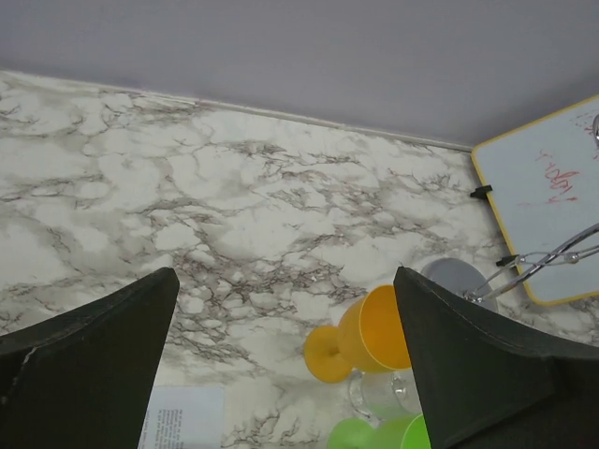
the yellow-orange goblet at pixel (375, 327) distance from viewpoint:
41.4 cm
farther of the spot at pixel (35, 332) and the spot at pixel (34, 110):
The spot at pixel (34, 110)
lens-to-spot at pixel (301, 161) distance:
63.9 cm
